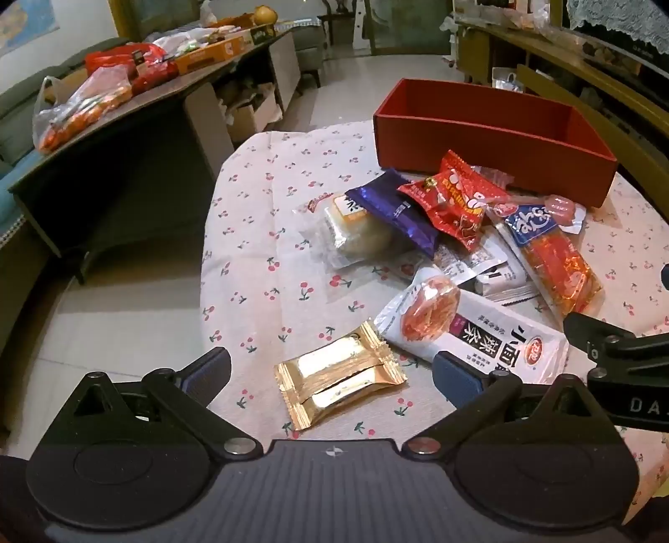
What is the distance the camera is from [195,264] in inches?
27.43

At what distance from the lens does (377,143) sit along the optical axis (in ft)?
1.08

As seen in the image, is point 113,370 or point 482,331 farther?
point 113,370

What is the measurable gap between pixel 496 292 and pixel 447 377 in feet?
0.44

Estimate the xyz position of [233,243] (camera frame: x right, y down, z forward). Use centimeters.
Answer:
(-9.7, -3.7, 29.1)

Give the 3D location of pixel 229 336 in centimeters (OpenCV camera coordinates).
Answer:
(-7.9, 4.2, 22.6)

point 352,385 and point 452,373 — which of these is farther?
point 352,385

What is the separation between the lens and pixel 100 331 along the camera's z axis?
1.994 feet

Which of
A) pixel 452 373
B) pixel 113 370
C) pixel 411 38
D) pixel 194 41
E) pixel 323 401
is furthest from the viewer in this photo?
pixel 411 38

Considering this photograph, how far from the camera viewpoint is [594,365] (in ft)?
0.57

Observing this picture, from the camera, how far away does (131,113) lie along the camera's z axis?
382mm

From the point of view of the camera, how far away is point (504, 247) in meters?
0.23

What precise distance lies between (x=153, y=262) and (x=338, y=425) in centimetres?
74.0

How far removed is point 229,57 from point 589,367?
81.9 centimetres

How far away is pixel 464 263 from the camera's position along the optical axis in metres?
0.23

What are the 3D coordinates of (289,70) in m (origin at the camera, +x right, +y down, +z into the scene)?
(-0.192, -0.917, 1.131)

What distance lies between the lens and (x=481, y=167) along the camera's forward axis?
0.29 meters

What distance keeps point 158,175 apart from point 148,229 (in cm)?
15.7

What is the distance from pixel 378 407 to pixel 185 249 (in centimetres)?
70.4

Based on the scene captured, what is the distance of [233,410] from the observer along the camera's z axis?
185 millimetres

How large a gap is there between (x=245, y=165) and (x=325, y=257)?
7.83 inches

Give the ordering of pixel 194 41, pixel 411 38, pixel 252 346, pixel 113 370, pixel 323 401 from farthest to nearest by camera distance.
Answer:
pixel 411 38 → pixel 194 41 → pixel 113 370 → pixel 252 346 → pixel 323 401

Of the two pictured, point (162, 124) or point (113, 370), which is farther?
point (113, 370)
